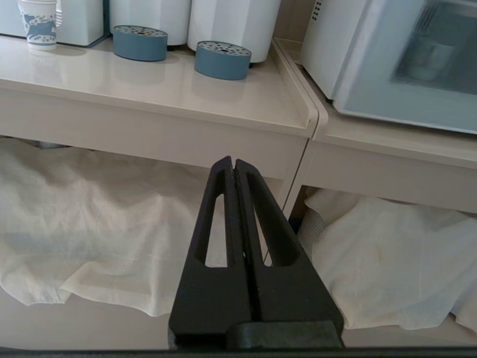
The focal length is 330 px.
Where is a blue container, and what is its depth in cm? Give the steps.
Position in the image: (221, 62)
Edges: (196, 56), (249, 65)
Size in the image = sqrt((249 - 196)**2 + (65 - 56)**2) = 54 px
Real size ~ 11.2 cm
Distance = focal length * real size / size in the image = 330 * 11.2 / 54 = 68.4 cm
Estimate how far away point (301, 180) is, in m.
0.578
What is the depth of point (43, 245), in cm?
80.4
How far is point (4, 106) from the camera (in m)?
0.525
